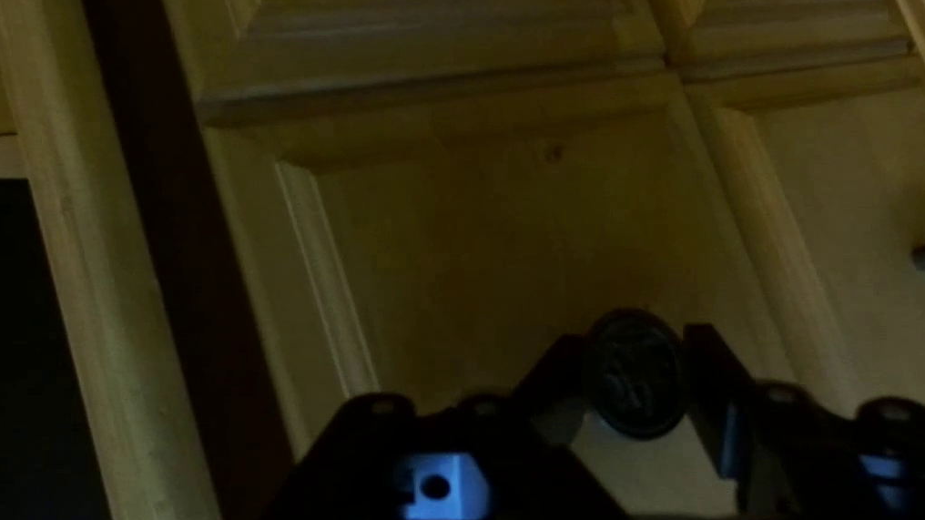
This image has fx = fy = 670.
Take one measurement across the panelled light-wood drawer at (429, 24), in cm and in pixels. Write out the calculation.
Real size ≈ 14.3 cm
Endpoints: (172, 24), (655, 24)
Size in pixels = 655 - 172 = 483 px
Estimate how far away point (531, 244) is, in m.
0.178
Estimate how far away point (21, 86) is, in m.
0.147
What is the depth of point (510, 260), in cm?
17.4
